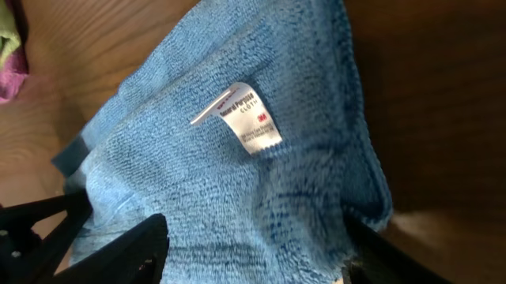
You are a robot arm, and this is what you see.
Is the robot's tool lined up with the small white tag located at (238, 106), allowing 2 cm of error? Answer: Nope
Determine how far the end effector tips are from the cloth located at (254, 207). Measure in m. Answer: 0.015 m
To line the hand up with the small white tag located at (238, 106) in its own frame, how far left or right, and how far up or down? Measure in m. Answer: 0.005 m left; 0.040 m up
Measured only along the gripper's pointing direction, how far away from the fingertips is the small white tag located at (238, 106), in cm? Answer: 3.1 cm
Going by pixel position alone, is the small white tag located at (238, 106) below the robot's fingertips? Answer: Nope
